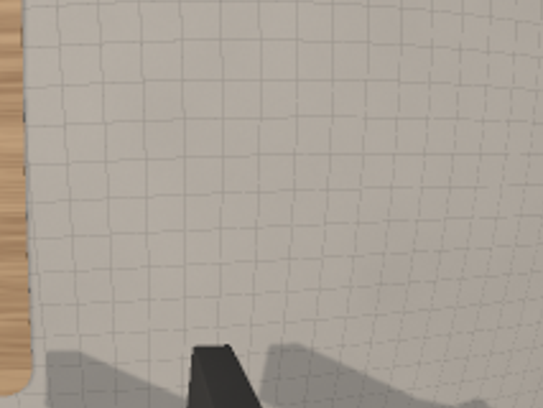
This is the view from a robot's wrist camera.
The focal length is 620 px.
Would you say the spot at pixel (x=330, y=248) or the spot at pixel (x=57, y=235) is farther from the camera? Answer: The spot at pixel (x=330, y=248)
For this image, is the spot at pixel (x=508, y=72) less than 23 centimetres away from the camera? Answer: Yes
What's the z-distance of the spot at pixel (x=460, y=309) from the camera? Answer: 17.2 centimetres
How far would I have to move to get from the spot at pixel (x=57, y=235) to the spot at pixel (x=266, y=57) in a straight line? Answer: 6.2 centimetres
Can you tell how far the spot at pixel (x=266, y=57) is from the camera? Answer: 13.6 centimetres
Report the point-to-point distance between the spot at pixel (x=508, y=72) and the spot at pixel (x=330, y=248). Answer: 6.6 centimetres
